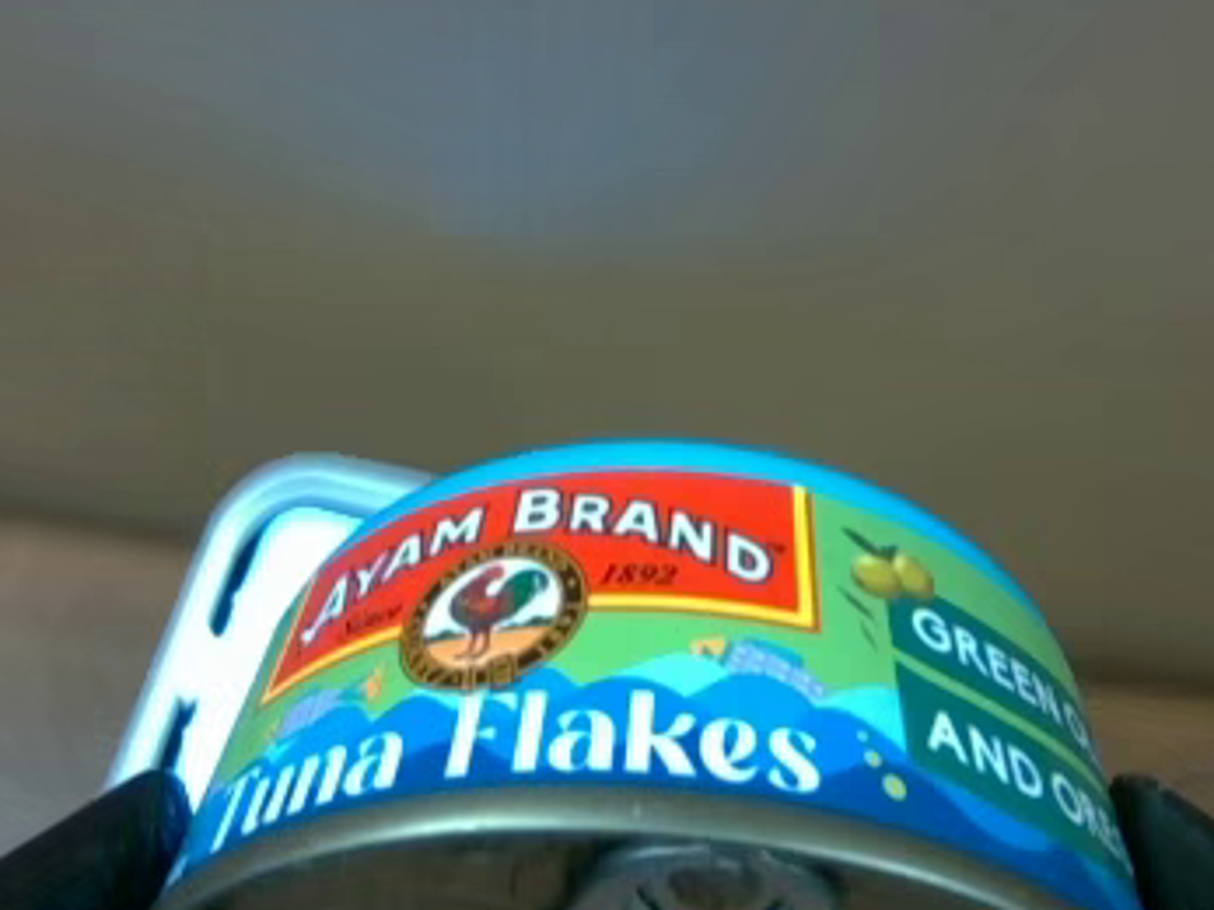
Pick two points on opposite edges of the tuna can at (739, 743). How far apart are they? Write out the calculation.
Actual span ≈ 6.6 cm
Edges: (225, 743), (1093, 743)
Apparent span = 1093 - 225 = 868 px
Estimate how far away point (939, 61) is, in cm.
20.7
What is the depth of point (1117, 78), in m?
0.204
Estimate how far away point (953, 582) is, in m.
0.089
